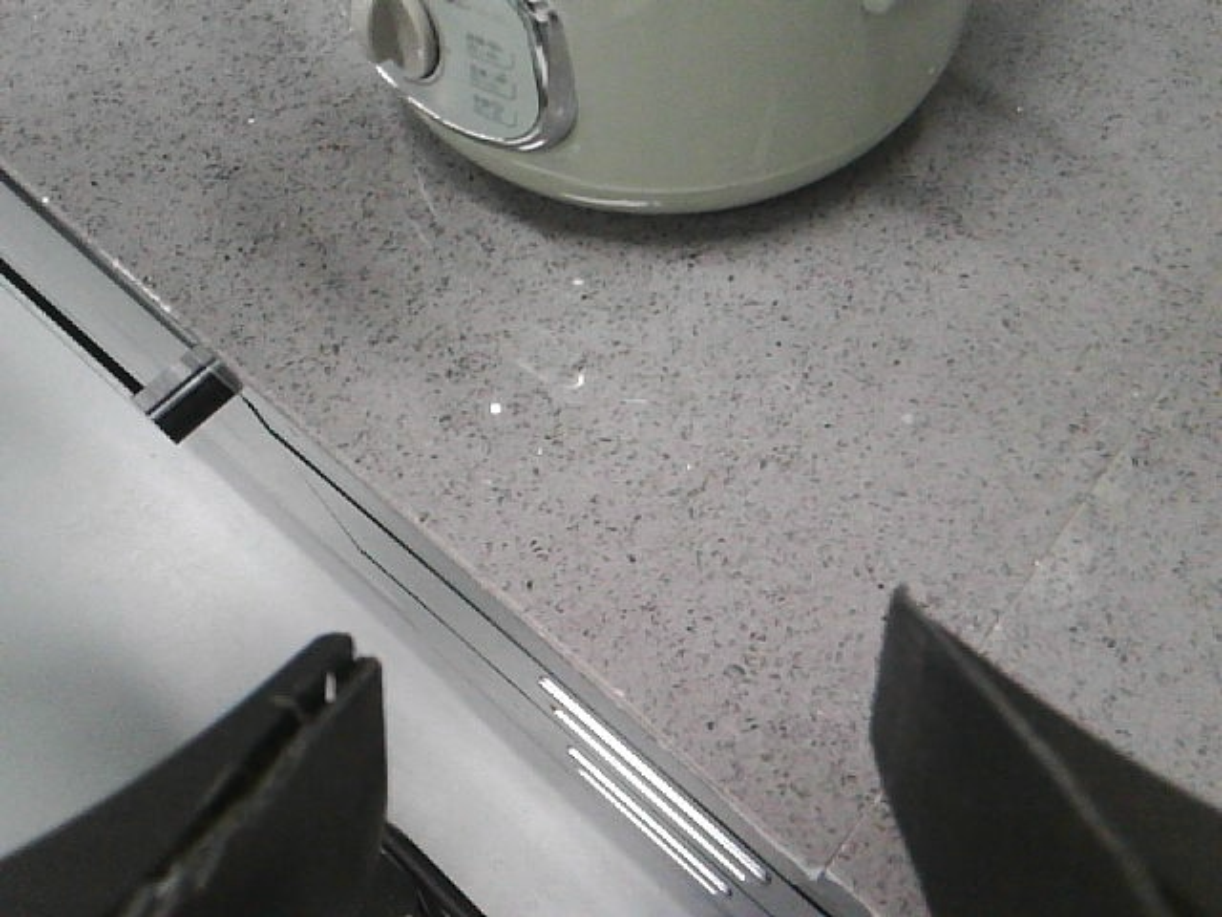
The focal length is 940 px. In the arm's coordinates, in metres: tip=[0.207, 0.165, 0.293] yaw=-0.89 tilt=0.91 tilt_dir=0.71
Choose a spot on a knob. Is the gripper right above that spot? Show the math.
Knob: at (396, 33)
Spot straight below the gripper: (652, 876)
Error right in the image ≈ -0.072 m
Error up in the image ≈ 0.237 m
Image right, in the arm's axes = (cos(yaw), sin(yaw)) = (cos(-0.89), sin(-0.89)) = (0.629, -0.777)
Image up, in the arm's axes = (-sin(yaw), cos(yaw)) = (0.777, 0.629)
Move = error right * image right + error up * image up = -0.072 * (0.629, -0.777) + 0.237 * (0.777, 0.629) = (0.139, 0.205) m
New position = tip + move = (0.207, 0.165) + (0.139, 0.205) = (0.346, 0.370) m
Distance to move = sqrt(0.139^2 + 0.205^2) = 0.248 m
Lined up (within 0.02 m)? 0.248 >= 0.02, so no
